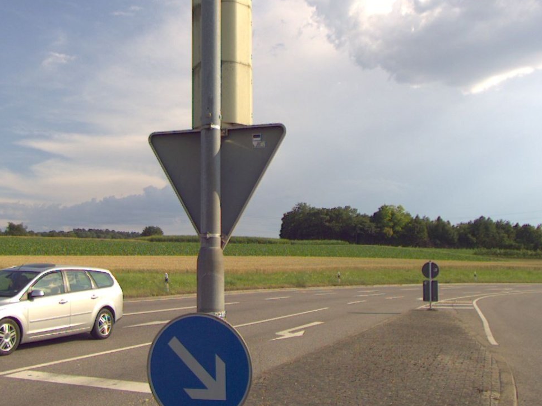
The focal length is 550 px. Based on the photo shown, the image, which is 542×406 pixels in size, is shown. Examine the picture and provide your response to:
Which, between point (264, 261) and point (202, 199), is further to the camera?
point (264, 261)

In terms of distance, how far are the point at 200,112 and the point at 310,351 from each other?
6318 mm

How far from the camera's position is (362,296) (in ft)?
90.8

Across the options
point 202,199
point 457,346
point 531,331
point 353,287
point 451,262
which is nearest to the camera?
point 202,199

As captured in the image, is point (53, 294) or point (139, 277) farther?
point (139, 277)

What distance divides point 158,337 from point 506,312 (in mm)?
13783

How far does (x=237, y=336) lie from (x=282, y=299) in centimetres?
1223

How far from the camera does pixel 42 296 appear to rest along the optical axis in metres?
9.42

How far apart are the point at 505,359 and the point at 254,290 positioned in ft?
67.0

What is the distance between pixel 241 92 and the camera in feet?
11.3

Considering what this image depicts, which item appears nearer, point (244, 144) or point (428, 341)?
point (244, 144)

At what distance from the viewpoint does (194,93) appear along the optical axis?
3.44 meters

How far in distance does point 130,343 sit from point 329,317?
7969 mm

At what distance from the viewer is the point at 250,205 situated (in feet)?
11.0

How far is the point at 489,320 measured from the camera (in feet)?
55.7

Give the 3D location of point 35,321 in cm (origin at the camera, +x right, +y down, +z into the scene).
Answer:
(-413, 199, 909)

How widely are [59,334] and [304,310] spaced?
9.99m

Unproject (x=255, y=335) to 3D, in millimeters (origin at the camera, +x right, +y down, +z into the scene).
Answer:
(-347, 2758, 11954)

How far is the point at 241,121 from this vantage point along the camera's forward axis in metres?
3.41

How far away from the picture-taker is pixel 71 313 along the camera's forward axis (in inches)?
396

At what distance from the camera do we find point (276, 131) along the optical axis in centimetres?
323

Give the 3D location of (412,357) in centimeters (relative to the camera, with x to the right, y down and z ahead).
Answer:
(214, 228, 877)

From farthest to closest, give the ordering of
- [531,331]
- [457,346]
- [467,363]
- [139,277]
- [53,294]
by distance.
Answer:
1. [139,277]
2. [531,331]
3. [457,346]
4. [53,294]
5. [467,363]
